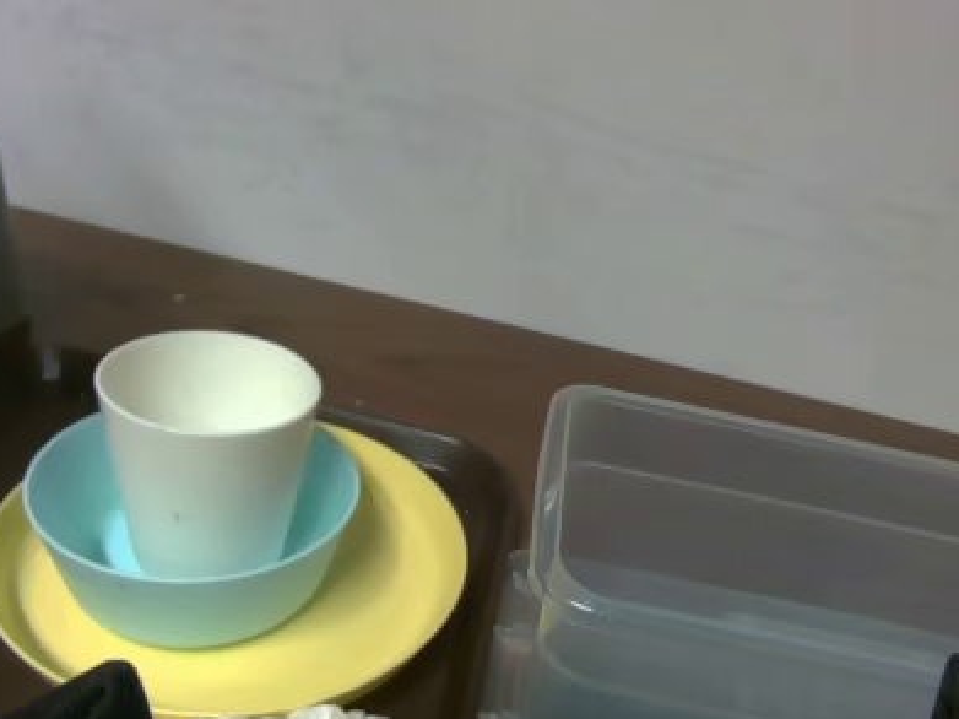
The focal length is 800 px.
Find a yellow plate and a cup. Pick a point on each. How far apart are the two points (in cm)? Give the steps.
Yellow plate: pixel (317, 661), depth ≈ 29.0 cm
Cup: pixel (207, 393), depth ≈ 30.5 cm
Offset across the image ≈ 10.9 cm
Depth offset = 30.5 − 29.0 = 1.5 cm
Total distance = √(offset across the image² + depth offset²) = √(10.9² + 1.5²) = 11.0 cm
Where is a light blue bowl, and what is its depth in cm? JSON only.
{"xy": [165, 612], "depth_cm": 27.5}
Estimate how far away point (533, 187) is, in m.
0.56
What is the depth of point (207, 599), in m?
0.27
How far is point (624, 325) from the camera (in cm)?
60.5
